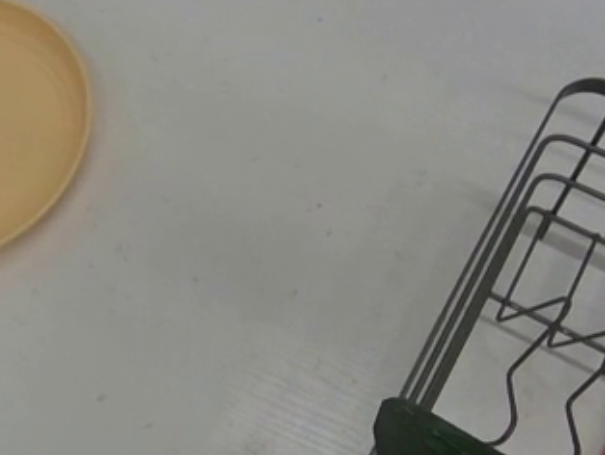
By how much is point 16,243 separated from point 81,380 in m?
0.10

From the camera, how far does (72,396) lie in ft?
1.37

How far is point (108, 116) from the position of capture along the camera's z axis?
0.50m

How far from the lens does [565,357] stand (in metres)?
0.45

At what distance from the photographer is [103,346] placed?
0.43m

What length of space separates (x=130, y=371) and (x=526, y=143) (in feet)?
0.93

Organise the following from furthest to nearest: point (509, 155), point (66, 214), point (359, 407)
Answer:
point (509, 155) → point (66, 214) → point (359, 407)

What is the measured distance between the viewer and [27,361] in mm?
424

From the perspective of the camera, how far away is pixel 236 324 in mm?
443

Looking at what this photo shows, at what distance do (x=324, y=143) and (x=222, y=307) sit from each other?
126mm

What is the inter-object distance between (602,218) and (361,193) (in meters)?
0.14

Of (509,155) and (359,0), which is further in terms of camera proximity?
(359,0)

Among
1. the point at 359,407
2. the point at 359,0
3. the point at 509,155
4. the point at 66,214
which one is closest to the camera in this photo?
the point at 359,407

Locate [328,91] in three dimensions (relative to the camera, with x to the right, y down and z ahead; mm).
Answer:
(15, -86, 514)

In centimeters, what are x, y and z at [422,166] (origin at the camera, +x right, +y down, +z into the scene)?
(7.3, -3.6, 49.6)

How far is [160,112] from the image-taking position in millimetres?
500

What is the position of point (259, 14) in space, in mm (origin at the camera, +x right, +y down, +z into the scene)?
(-31, -143, 537)

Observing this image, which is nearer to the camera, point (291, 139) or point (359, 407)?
point (359, 407)

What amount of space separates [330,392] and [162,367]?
97 millimetres

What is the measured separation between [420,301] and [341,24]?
0.656 ft

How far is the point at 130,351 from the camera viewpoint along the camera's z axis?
1.414ft

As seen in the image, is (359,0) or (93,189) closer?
(93,189)

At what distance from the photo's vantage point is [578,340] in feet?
1.48
